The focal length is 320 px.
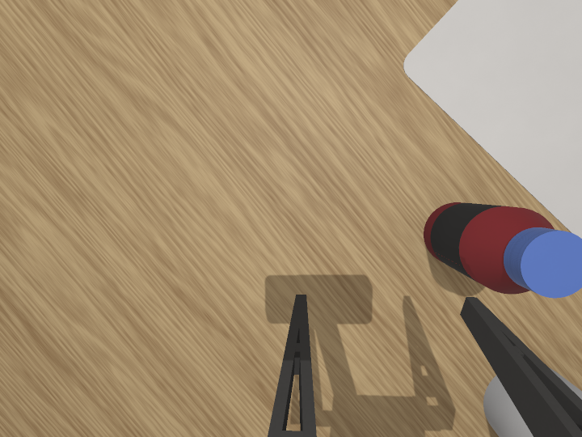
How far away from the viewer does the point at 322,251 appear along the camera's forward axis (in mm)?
250

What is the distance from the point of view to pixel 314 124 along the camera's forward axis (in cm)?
24.2

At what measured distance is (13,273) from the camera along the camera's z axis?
0.891ft

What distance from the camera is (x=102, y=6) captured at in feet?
0.808

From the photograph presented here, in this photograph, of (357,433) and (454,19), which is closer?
(454,19)

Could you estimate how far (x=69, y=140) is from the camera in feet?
0.845

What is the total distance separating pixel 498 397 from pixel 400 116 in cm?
21.8

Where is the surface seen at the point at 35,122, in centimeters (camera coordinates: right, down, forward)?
(-20.6, -7.7, 25.8)

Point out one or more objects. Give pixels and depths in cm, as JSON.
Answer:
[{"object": "bottle", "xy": [506, 248], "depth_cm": 15.4}]

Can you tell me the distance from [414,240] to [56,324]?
0.303 meters

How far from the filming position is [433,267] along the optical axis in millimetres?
245

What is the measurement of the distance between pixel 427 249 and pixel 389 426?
0.479 ft

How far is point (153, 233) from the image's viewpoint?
259 millimetres

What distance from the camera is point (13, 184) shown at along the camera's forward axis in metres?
0.264

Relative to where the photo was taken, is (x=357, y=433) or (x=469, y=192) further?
(x=357, y=433)

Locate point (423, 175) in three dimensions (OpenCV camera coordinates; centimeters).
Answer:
(9.9, -3.2, 24.0)

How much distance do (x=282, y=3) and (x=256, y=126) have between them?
91mm
